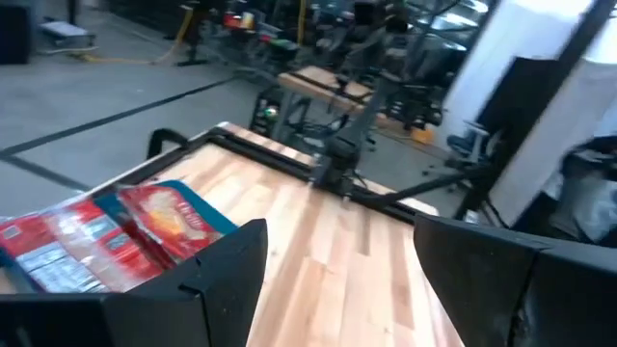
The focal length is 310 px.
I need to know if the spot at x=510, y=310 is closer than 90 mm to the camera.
Yes.
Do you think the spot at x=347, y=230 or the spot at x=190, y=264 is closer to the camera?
The spot at x=190, y=264.
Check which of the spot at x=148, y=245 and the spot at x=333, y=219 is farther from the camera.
The spot at x=333, y=219.
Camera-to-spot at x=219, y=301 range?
Approximately 68 mm.
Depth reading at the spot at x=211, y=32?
Approximately 3471 mm.
